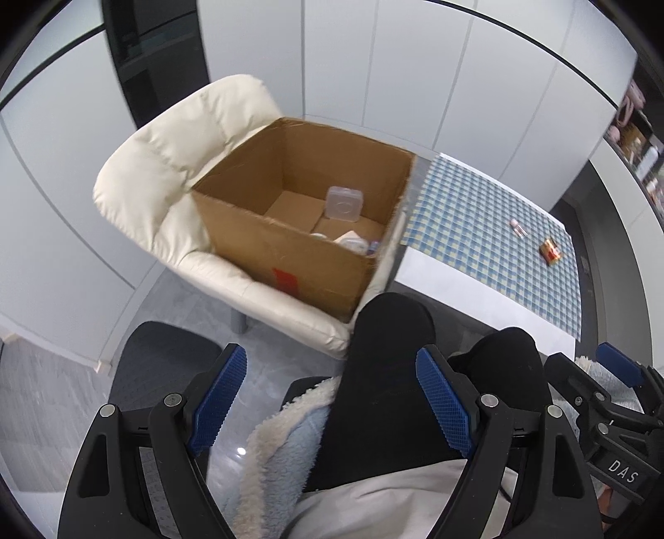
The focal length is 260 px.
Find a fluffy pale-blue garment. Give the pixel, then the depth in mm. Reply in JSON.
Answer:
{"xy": [282, 448], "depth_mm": 257}

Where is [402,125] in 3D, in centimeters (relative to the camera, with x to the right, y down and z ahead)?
(42.7, -93.2, 127.5)

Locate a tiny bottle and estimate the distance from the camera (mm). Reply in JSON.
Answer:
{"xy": [519, 227], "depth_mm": 569}

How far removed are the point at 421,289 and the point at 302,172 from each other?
371 millimetres

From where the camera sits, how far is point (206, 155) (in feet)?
1.546

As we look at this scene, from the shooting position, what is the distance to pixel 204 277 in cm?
39.6

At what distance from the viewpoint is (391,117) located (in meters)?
1.259

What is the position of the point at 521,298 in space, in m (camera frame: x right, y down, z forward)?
(0.442, 0.038, 0.471)

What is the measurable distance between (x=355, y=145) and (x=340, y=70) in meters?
1.155

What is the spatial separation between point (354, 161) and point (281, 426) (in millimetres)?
488

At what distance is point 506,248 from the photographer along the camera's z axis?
0.535 m

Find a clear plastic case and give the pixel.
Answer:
(345, 202)

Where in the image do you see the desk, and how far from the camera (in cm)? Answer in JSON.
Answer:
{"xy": [448, 282], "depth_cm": 48.1}

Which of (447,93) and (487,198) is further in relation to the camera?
(447,93)

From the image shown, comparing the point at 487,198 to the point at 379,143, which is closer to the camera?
the point at 379,143

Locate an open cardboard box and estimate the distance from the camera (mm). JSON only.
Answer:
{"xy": [291, 257], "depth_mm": 361}

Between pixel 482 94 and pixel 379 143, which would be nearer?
pixel 379 143

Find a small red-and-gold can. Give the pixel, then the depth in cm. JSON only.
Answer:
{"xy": [550, 251], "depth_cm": 49.6}

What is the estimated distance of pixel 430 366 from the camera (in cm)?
9.8

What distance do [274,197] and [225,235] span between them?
0.250m

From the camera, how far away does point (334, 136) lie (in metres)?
0.453

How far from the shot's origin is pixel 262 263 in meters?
0.413

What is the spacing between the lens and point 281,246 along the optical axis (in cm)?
34.5
